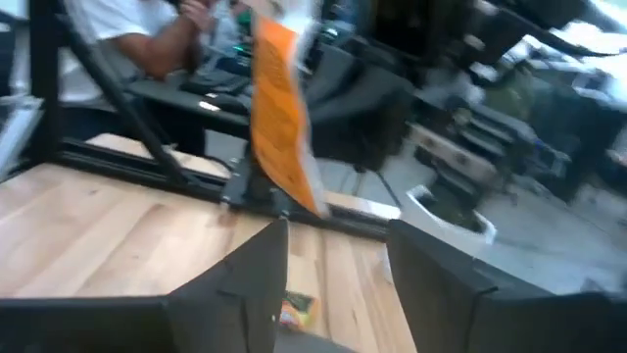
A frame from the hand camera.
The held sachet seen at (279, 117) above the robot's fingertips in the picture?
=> yes
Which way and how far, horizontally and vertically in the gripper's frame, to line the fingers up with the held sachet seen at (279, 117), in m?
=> left by 0.024 and up by 0.032
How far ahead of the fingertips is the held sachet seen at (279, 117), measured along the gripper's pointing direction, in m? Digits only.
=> 0.043
